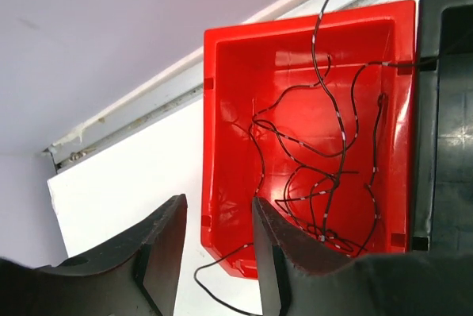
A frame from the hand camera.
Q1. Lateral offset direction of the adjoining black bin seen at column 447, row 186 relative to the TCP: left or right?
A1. right

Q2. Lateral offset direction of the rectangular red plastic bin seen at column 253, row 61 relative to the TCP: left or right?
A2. right

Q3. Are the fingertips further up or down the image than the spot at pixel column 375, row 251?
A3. up

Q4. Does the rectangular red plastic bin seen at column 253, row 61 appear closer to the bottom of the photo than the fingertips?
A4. no

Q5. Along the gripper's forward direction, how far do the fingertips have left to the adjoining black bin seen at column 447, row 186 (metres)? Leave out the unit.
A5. 0.042

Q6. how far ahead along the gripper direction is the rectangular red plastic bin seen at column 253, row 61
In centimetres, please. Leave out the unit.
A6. 11.8

